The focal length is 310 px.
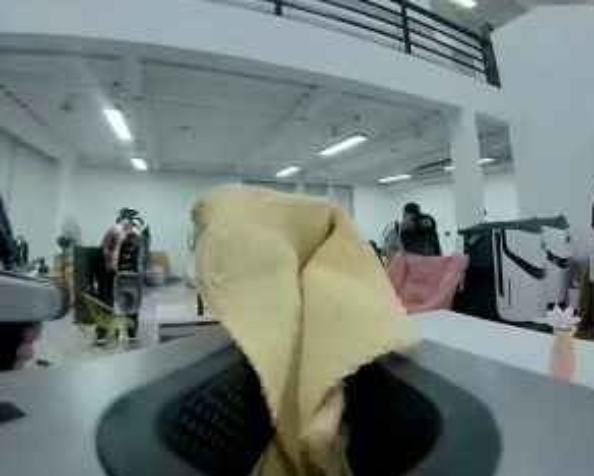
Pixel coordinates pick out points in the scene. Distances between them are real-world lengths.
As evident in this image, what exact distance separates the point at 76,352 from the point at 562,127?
5673mm

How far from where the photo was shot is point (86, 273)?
3.79 metres

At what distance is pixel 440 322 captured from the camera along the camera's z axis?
1128 mm

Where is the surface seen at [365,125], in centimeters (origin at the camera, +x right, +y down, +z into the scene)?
(101.6, -164.7, 424.8)

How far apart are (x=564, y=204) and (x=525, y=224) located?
95.9 centimetres

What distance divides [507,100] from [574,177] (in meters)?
1.36

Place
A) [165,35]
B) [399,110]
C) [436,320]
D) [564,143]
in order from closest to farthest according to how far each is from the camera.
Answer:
[436,320] < [165,35] < [564,143] < [399,110]

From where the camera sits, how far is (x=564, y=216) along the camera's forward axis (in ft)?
8.35

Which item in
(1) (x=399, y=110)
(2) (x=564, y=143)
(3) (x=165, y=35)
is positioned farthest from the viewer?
(1) (x=399, y=110)

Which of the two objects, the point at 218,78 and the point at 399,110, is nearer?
the point at 218,78

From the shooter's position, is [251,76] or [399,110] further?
[399,110]

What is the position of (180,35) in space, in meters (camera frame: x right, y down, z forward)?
(-0.864, -1.398, 1.800)

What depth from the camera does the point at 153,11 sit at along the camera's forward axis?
5.548 feet

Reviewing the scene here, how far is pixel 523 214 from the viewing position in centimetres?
310.4

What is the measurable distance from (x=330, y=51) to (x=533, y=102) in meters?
2.57

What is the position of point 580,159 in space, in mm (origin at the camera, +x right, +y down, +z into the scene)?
(2870, -636, 2341)

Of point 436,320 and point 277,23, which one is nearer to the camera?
point 436,320

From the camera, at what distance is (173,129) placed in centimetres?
432.6

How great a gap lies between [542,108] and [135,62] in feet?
14.09

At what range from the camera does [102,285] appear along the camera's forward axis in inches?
153.31

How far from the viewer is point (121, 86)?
286.2 cm

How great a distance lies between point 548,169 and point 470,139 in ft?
3.14

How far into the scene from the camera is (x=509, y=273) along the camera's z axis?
226.6 centimetres
